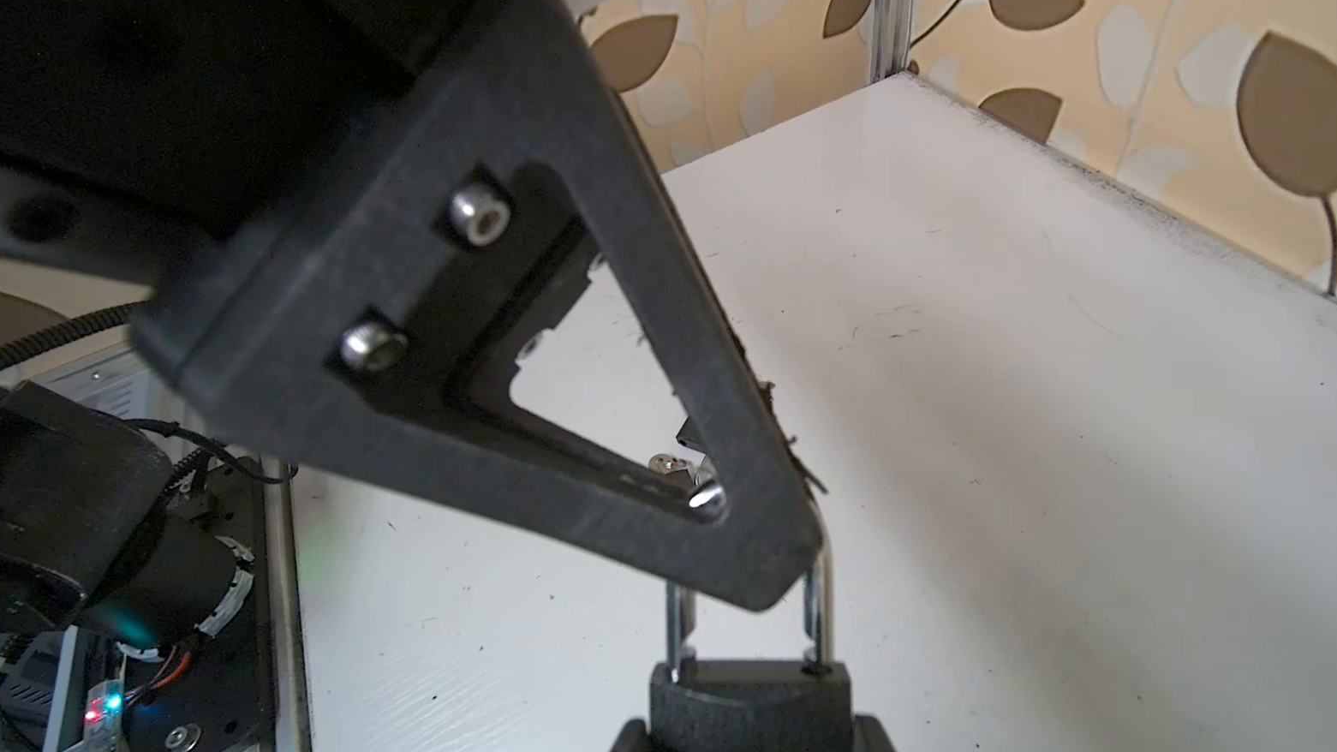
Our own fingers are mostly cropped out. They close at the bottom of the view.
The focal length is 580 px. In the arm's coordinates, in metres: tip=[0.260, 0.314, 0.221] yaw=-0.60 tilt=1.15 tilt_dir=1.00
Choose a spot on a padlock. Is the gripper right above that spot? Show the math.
Padlock: at (753, 724)
Spot straight below the gripper: (747, 751)
Offset right in the picture ≈ 0.001 m
Offset up in the picture ≈ 0.000 m
Picture right, in the arm's axes = (cos(yaw), sin(yaw)) = (cos(-0.60), sin(-0.60)) = (0.825, -0.565)
Picture up, in the arm's axes = (-sin(yaw), cos(yaw)) = (0.565, 0.825)
Move = offset right · picture right + offset up · picture up = 0.001 · (0.825, -0.565) + 0.000 · (0.565, 0.825) = (0.001, -0.001) m
Goal = tip + move = (0.260, 0.314) + (0.001, -0.001) = (0.261, 0.313) m
Distance to move = √(0.001² + (-0.001)²) = 0.001 m
Lined up (within 0.02 m)? 0.001 < 0.02, so yes
